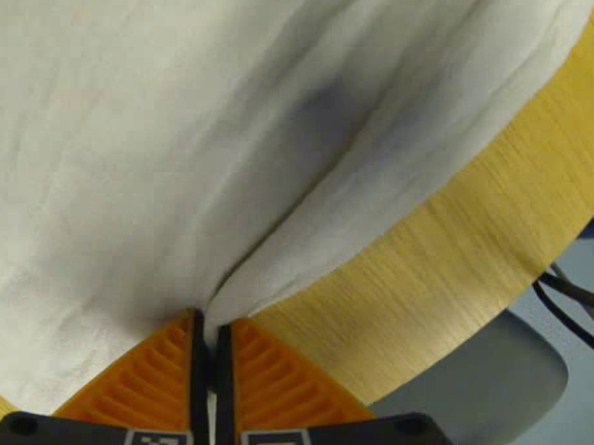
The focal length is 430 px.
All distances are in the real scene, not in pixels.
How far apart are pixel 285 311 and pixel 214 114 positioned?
84mm

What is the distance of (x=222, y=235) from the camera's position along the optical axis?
14.3 centimetres

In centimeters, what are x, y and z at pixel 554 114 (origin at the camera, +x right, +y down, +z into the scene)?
(10.9, -4.3, 14.5)

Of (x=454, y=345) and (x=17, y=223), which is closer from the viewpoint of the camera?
(x=17, y=223)

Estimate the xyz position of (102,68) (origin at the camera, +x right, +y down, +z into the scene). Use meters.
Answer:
(-0.067, -0.060, 0.125)

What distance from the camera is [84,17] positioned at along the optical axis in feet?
0.393

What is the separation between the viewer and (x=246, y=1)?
0.412ft

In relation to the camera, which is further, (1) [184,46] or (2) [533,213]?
(2) [533,213]

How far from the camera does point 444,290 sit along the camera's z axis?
15.5 centimetres

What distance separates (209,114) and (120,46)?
4.4 cm

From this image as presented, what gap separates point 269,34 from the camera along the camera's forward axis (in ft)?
0.422

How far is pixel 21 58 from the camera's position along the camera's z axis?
12.0 cm

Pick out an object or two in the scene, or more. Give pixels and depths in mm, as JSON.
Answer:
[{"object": "yellow wooden table", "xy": [504, 219], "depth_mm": 152}]

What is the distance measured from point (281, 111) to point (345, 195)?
3.9cm

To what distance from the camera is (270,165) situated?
0.139 meters

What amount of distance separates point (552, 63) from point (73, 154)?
19.4 centimetres

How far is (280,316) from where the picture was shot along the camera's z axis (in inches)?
5.98
